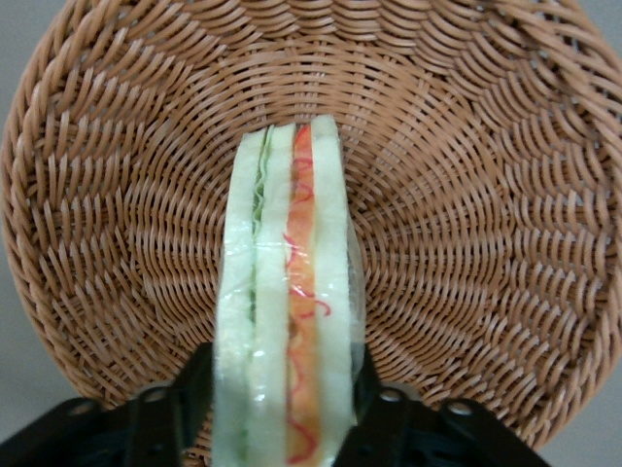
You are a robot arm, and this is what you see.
- What's the depth to the basket at x=467, y=215, in millimetres?
- 198mm
- Estimate depth: the surface at x=589, y=367. Measure in millimetres.
- 171mm
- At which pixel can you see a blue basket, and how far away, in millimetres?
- The camera can't see the blue basket from here.
